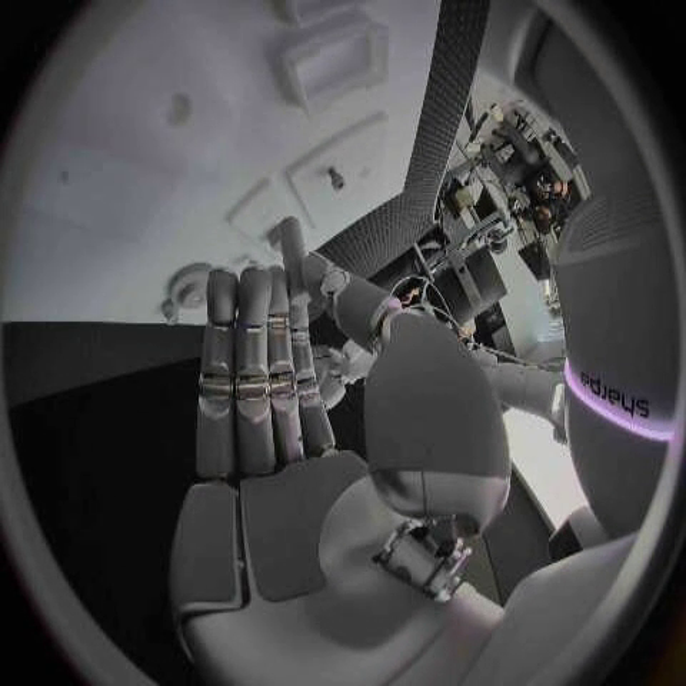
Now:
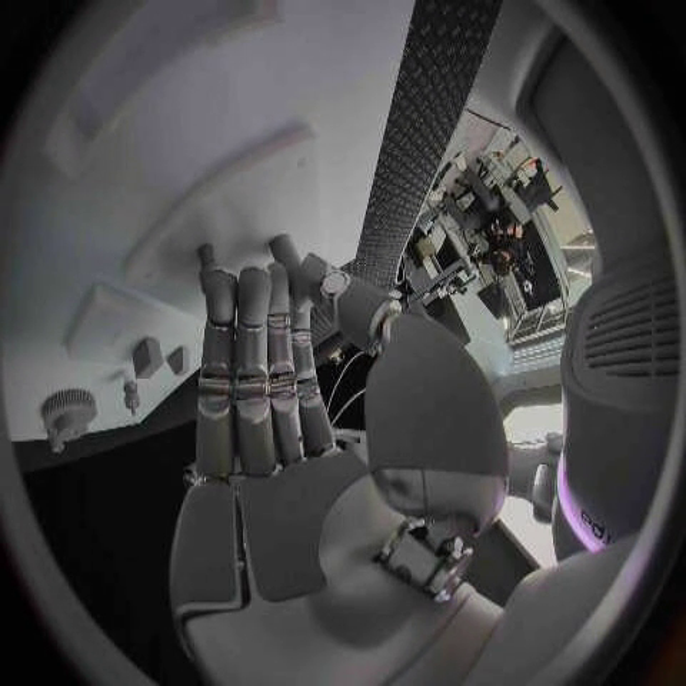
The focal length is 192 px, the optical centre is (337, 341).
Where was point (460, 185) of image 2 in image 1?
[499, 136]
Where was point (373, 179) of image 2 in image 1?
[415, 137]
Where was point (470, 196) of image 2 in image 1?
[510, 148]
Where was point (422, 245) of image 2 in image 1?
[460, 195]
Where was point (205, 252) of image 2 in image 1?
[331, 170]
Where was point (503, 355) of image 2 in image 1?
[543, 319]
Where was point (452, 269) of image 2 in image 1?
[490, 220]
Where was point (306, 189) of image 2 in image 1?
[380, 143]
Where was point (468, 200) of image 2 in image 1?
[507, 152]
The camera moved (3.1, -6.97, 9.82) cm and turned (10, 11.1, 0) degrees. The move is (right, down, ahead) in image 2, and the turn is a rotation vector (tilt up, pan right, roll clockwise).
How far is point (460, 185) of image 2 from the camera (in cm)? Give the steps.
Match in image 1: (499, 136)
Lens distortion: too large to triangulate
Depth ≈ 185.7 cm
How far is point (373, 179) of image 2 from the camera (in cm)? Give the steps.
Match in image 1: (415, 137)
Lens distortion: too large to triangulate
Depth ≈ 13.1 cm
